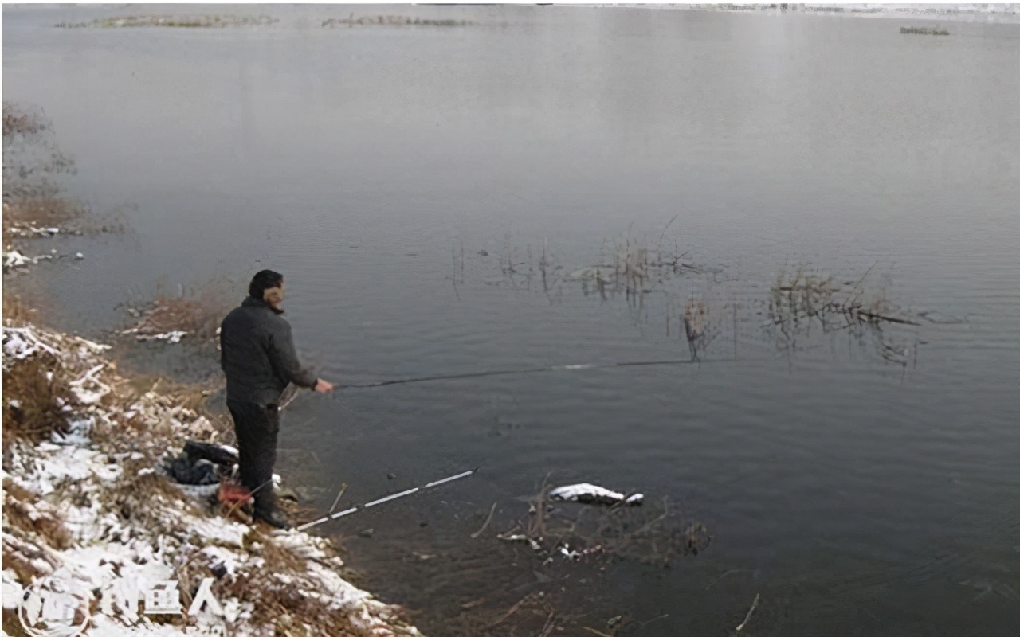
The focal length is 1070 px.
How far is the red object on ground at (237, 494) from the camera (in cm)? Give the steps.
Edges: (217, 493), (252, 498)
Actual size ~ 27.8 cm
Size in the image = sqrt((252 - 217)**2 + (498 - 493)**2) = 35 px
Distance from the camera = focal length * actual size / size in the image = 1070 * 27.8 / 35 = 849.9 cm
